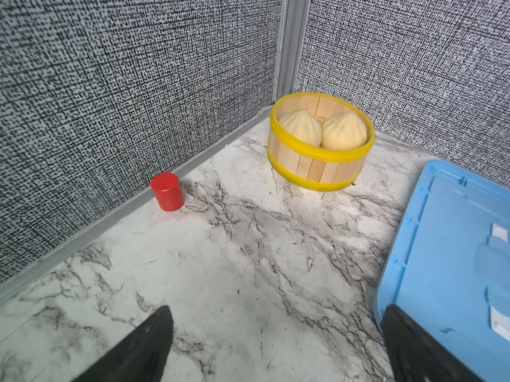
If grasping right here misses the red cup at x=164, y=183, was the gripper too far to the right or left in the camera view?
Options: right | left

right

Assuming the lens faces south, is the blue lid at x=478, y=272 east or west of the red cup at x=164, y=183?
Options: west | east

west

